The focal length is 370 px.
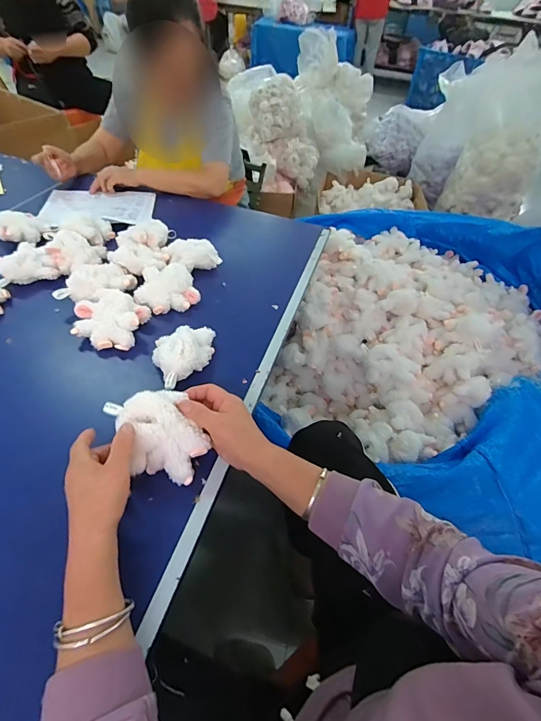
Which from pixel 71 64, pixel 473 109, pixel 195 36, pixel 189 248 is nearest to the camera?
pixel 189 248

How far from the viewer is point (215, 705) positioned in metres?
0.467

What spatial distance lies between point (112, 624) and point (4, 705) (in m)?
0.121

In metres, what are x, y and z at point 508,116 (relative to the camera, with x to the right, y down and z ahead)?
(0.834, -0.854, 1.286)

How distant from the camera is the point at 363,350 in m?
0.893

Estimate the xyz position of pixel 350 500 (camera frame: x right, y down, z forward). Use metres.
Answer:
(0.093, 0.163, 0.429)

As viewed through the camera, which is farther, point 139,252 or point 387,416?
point 387,416

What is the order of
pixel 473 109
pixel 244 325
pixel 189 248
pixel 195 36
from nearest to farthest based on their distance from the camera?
pixel 244 325 < pixel 189 248 < pixel 195 36 < pixel 473 109

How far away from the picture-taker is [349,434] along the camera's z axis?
63.9 centimetres

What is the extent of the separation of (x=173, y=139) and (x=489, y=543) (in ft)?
4.219

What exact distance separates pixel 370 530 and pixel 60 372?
0.517 meters

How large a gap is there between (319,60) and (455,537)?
2.236m

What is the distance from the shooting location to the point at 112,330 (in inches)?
24.19

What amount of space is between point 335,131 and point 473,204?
768mm

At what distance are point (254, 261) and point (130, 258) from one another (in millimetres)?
264

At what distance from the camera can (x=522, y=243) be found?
51.36 inches

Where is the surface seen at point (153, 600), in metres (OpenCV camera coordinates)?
(-0.124, 0.254, 0.390)

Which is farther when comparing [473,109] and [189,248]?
[473,109]

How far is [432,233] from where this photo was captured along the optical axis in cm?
136.4

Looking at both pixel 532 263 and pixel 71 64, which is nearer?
pixel 532 263

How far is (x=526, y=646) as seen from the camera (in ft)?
0.833

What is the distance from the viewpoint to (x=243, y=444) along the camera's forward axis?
455mm

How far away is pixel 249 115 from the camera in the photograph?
1.732 meters
